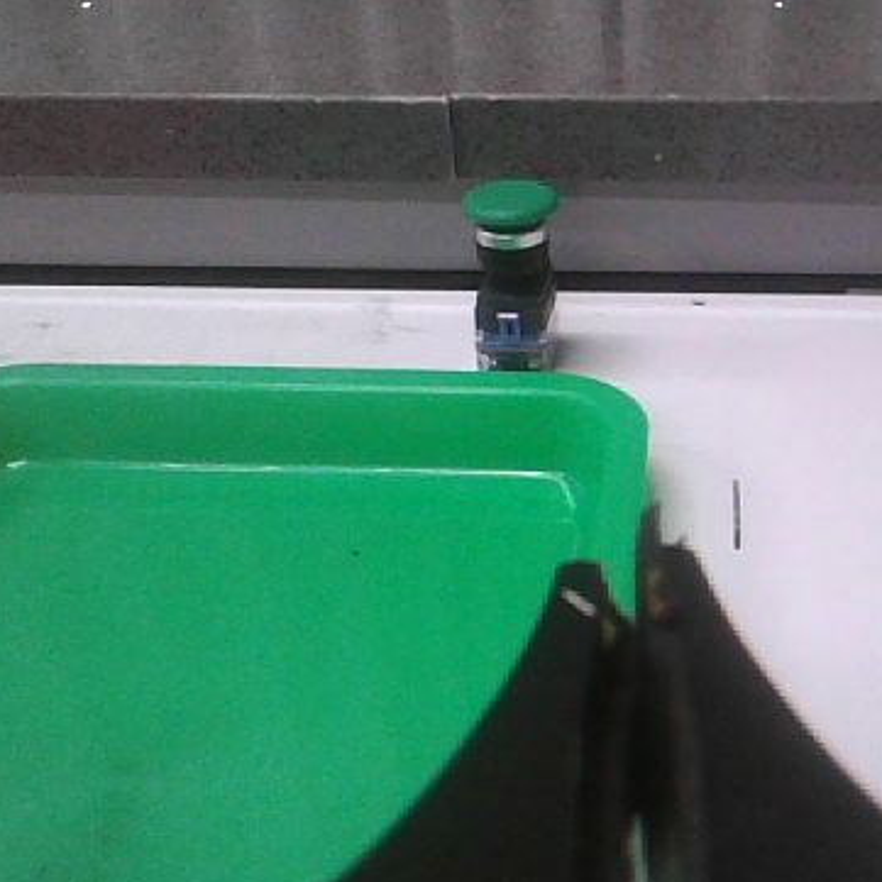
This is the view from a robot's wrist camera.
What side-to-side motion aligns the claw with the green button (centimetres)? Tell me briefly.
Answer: 4.4 centimetres left, roughly.
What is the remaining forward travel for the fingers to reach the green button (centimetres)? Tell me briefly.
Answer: I'd say 35.0 centimetres.
